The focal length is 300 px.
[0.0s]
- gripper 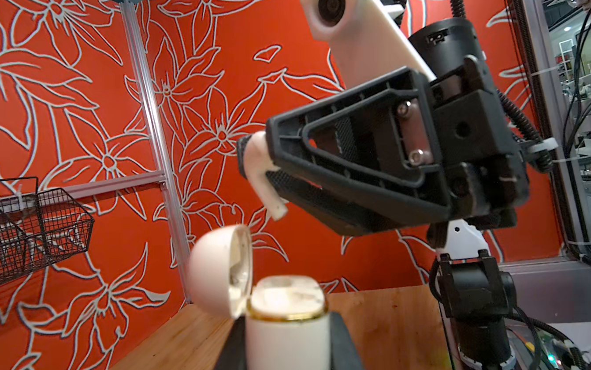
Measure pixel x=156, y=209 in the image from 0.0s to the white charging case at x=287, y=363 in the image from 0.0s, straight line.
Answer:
97.3 centimeters
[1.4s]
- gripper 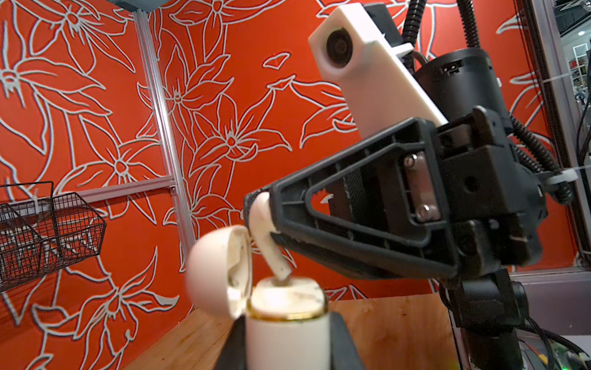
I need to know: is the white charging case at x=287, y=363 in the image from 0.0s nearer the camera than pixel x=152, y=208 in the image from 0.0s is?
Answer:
yes
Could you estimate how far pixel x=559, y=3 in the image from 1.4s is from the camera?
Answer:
62.5 centimeters
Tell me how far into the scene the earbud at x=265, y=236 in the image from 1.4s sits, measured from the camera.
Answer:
11.4 centimeters
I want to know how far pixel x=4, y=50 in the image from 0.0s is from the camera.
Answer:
59.8 centimeters
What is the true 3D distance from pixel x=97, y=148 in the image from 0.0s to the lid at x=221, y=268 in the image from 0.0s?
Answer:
86.9 centimeters
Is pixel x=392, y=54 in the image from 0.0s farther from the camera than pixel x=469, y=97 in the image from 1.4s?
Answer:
no
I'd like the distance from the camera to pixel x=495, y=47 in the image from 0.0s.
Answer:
64.9 centimeters
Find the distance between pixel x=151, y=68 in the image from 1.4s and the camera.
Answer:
95.8 centimeters
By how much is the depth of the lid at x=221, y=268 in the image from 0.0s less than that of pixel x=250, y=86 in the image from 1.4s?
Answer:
78.3 centimeters
